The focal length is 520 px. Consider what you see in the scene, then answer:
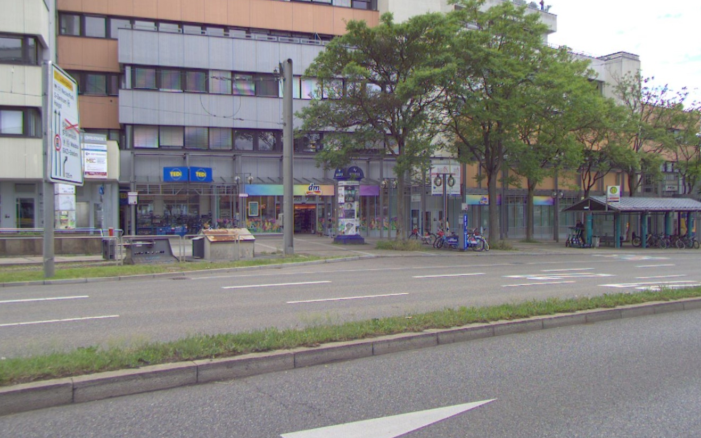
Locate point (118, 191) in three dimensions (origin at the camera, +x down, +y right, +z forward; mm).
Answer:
(-1788, -15982, 34661)

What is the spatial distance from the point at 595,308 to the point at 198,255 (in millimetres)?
14453

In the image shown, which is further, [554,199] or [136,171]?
[554,199]

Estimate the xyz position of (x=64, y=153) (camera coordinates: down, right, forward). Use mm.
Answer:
(-1752, -7962, 13831)

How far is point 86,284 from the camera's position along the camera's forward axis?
12.3 meters

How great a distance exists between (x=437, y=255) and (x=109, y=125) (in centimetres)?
2460

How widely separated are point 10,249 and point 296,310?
16.0m

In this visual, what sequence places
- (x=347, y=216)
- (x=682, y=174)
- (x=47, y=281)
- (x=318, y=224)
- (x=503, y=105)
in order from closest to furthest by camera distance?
(x=47, y=281), (x=503, y=105), (x=347, y=216), (x=318, y=224), (x=682, y=174)

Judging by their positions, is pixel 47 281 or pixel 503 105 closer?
pixel 47 281

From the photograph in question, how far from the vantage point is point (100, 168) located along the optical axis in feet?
91.5

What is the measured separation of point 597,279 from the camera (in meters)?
14.7

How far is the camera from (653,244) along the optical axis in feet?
129

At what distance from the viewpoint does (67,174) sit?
13.8 m

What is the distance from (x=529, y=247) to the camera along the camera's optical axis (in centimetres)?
3048

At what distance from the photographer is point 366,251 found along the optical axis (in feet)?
73.5

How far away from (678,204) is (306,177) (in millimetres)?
26739

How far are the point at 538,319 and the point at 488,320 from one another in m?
0.89

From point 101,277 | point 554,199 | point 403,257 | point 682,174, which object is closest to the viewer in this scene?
point 101,277

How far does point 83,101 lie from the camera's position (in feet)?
112

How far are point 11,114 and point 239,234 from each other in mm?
17310

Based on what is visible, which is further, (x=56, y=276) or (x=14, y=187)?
(x=14, y=187)

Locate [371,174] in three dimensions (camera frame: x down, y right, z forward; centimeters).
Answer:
(-321, 156, 3976)

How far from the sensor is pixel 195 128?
115ft
